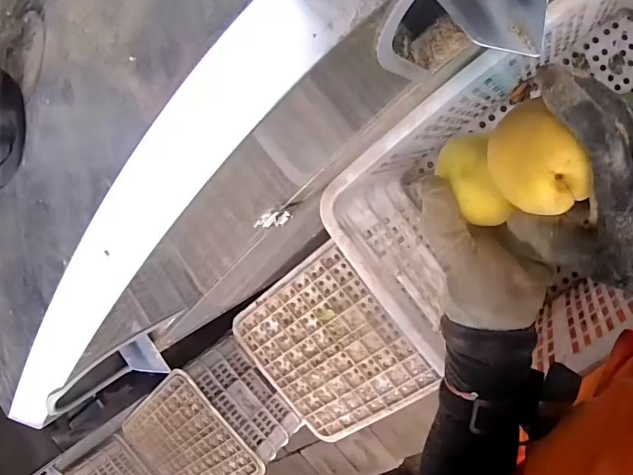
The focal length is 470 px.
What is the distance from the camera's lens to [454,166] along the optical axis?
0.987ft

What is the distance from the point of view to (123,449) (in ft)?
4.243

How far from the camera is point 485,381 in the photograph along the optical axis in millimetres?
315

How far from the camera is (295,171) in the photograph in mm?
548

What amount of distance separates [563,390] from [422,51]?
12.42 inches

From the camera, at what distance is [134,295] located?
1.085 m

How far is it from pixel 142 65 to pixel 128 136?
4.3cm

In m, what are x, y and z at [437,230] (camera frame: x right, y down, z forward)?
(0.080, -0.005, 0.304)

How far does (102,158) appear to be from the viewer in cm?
28.1

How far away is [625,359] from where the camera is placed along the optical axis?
388 millimetres

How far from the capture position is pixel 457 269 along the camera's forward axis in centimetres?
30.4

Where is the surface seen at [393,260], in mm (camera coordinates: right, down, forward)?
(96, 29, 582)

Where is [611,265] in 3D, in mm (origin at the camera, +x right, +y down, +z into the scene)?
(171, 18, 236)

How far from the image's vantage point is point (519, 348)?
308 millimetres
